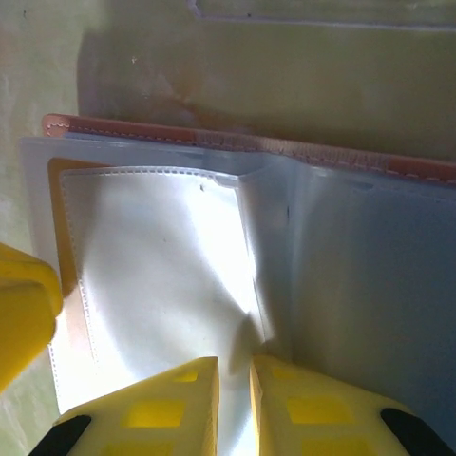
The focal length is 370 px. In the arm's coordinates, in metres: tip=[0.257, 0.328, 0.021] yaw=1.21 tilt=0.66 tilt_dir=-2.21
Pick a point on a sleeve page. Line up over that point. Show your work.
Sleeve page: pixel (160, 266)
Spot straight below the gripper: (235, 373)
Error right in the image: about -0.018 m
Error up in the image: about 0.026 m
Image right, in the arm's axes = (cos(yaw), sin(yaw)) = (cos(1.21), sin(1.21)) = (0.353, 0.936)
Image up, in the arm's axes = (-sin(yaw), cos(yaw)) = (-0.936, 0.353)
Move = error right * image right + error up * image up = -0.018 * (0.353, 0.936) + 0.026 * (-0.936, 0.353) = (-0.031, -0.008) m
Goal = tip + move = (0.257, 0.328) + (-0.031, -0.008) = (0.226, 0.320) m
Length of the move = sqrt((-0.031)^2 + (-0.008)^2) = 0.032 m
Lined up before moving (within 0.02 m)? 0.032 >= 0.02, so no
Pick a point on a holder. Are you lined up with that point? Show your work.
Holder: pixel (350, 157)
Spot straight below the gripper: (235, 373)
Error right in the image: about 0.024 m
Error up in the image: about 0.054 m
Image right, in the arm's axes = (cos(yaw), sin(yaw)) = (cos(1.21), sin(1.21)) = (0.353, 0.936)
Image up, in the arm's axes = (-sin(yaw), cos(yaw)) = (-0.936, 0.353)
Move = error right * image right + error up * image up = 0.024 * (0.353, 0.936) + 0.054 * (-0.936, 0.353) = (-0.042, 0.042) m
Goal = tip + move = (0.257, 0.328) + (-0.042, 0.042) = (0.215, 0.370) m
Length of the move = sqrt((-0.042)^2 + 0.042^2) = 0.059 m
Lined up (within 0.02 m)? 0.059 >= 0.02, so no
